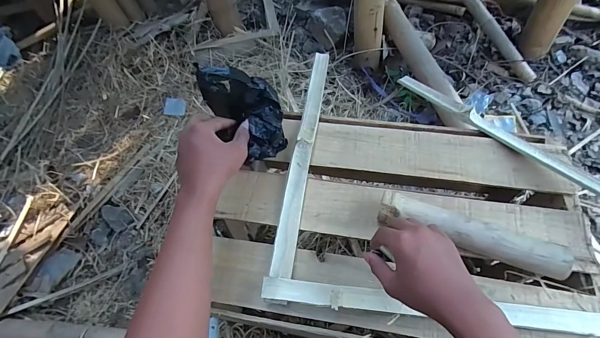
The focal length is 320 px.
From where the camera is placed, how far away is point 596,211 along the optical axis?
0.809m

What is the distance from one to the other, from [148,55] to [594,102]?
1452 millimetres

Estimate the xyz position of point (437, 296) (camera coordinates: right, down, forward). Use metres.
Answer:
(0.139, 0.129, 0.320)

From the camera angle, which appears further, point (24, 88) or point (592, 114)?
point (24, 88)

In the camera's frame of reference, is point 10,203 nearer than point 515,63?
Yes

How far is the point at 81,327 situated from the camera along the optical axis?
71.9 cm

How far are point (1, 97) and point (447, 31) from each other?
168.8 cm

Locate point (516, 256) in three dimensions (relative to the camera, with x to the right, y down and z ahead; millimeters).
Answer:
(279, 113, 408)

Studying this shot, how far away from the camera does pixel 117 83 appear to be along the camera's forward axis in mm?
1129

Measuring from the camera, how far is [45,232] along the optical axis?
2.784 ft

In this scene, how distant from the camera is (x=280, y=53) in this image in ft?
3.573

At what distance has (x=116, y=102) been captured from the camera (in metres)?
1.118

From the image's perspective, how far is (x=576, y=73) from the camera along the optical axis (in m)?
1.019

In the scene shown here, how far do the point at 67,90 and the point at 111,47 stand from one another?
232 millimetres

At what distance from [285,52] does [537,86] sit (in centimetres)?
83.0

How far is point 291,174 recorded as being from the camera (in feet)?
1.742

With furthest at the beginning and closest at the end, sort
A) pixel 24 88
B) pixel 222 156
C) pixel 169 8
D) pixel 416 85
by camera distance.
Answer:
pixel 169 8 → pixel 24 88 → pixel 416 85 → pixel 222 156

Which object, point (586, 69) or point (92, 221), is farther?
point (586, 69)

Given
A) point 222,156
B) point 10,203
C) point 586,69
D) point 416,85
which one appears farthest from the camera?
point 586,69

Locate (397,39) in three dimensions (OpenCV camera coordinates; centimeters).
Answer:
(32.4, -43.1, 105.2)

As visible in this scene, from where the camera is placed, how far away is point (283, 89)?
1076mm

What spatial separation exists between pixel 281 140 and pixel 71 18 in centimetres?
136.5

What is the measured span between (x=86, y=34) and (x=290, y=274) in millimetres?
1493
